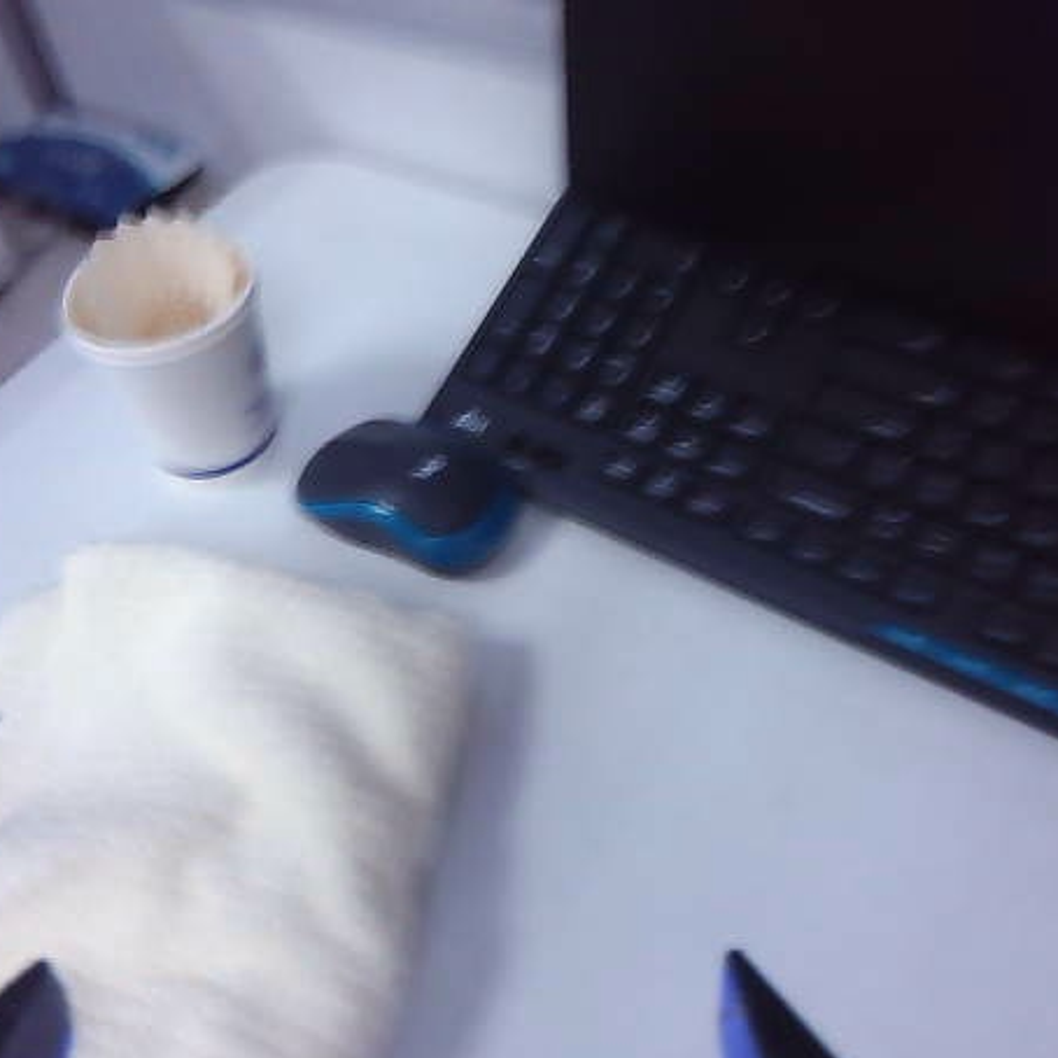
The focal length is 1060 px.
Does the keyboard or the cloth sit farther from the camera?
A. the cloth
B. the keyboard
B
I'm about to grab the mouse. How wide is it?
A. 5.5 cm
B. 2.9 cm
A
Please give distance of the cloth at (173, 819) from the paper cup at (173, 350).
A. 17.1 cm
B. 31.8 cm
A
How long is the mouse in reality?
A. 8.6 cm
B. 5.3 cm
A
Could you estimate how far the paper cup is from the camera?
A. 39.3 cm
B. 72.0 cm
A
